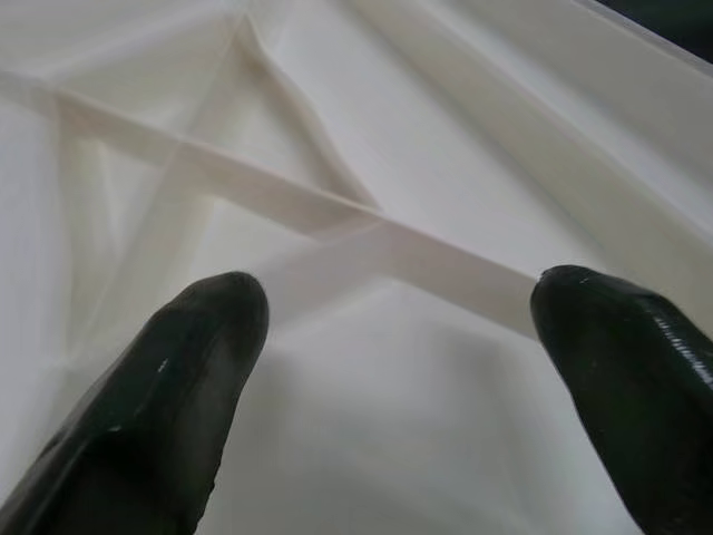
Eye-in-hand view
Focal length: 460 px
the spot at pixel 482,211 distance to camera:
14.0 cm
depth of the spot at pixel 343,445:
10.9 cm
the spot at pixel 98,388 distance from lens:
6.1 cm
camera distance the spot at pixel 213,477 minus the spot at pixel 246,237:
-7.5 cm
